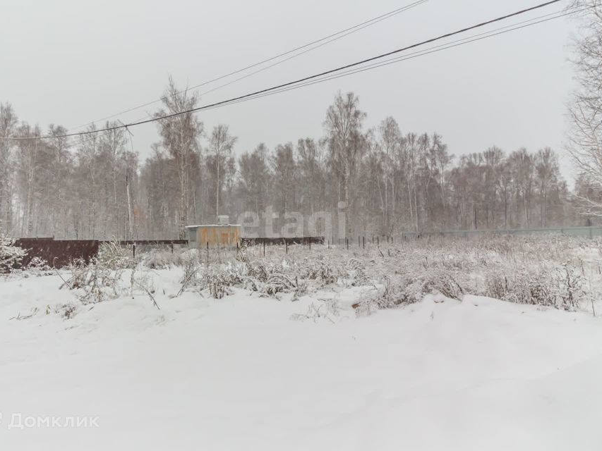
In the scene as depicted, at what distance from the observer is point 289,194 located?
3291cm

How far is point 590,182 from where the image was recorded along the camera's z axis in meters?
10.3

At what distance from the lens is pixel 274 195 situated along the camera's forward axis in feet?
113

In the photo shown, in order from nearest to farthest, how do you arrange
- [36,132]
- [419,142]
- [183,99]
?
[183,99] < [36,132] < [419,142]

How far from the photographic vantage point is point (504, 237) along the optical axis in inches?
617

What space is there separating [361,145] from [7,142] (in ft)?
84.4

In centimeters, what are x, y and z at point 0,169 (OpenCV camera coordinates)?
(-2108, -394, 1988)

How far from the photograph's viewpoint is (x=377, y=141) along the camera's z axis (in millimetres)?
29164

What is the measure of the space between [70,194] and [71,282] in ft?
82.1

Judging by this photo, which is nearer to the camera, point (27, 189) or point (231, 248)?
point (231, 248)

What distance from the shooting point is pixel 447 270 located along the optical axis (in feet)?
17.9

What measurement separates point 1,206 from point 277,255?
78.4 feet

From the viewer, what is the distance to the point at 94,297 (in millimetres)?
5290

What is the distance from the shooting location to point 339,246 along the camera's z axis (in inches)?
586

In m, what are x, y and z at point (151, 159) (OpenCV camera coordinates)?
(-16.83, -7.43, 32.42)

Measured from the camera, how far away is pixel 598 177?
9.82 metres

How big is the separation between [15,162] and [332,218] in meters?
26.3

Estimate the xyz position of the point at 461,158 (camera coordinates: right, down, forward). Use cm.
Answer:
(2025, -839, 3741)

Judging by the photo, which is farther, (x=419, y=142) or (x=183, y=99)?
(x=419, y=142)

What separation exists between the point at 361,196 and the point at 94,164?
2399cm

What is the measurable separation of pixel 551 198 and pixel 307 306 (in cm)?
4214

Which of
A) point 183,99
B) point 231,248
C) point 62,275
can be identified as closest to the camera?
point 62,275
